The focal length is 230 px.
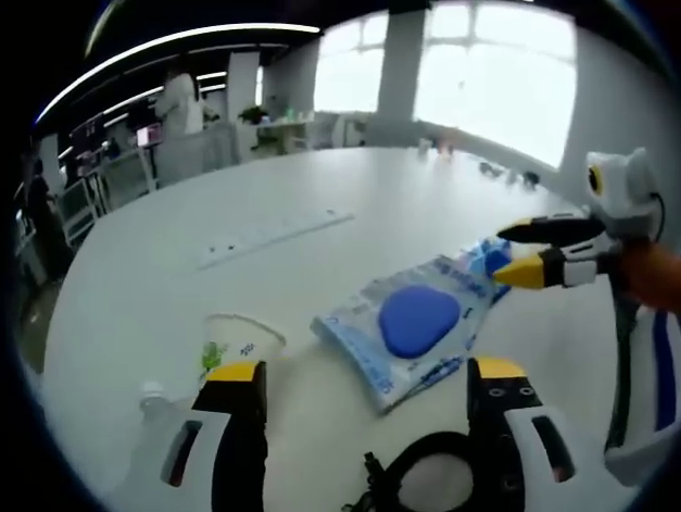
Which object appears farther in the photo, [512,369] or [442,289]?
[442,289]

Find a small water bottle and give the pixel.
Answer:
(154, 402)

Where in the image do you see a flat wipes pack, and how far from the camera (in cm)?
[420,323], 22.6 cm

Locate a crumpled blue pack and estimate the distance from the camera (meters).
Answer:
(490, 259), 0.303 meters

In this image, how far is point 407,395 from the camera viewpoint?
6.70 inches

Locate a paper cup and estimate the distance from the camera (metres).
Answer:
[237, 341], 0.150 metres

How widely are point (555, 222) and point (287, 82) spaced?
18.717 feet

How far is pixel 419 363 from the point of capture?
0.630 feet

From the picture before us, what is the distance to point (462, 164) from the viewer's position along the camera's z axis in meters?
1.03

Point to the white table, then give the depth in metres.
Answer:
[316, 182], 0.600 metres

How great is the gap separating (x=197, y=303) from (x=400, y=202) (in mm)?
452

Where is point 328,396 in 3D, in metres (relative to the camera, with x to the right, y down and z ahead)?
(-0.013, 0.121, 0.174)

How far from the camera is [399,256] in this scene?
1.127 ft

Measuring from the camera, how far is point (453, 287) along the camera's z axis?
0.894 ft

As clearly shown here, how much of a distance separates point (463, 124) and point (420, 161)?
158.3 cm

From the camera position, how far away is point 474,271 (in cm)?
28.1

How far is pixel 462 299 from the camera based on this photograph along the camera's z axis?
0.844 ft

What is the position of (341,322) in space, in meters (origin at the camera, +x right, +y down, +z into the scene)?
(0.001, 0.064, 0.218)

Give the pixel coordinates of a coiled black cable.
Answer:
(430, 487)

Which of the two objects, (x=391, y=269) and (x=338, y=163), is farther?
(x=338, y=163)

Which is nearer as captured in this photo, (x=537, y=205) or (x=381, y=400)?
(x=381, y=400)

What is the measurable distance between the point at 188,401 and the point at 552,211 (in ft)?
4.02

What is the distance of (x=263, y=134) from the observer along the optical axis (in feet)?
14.24
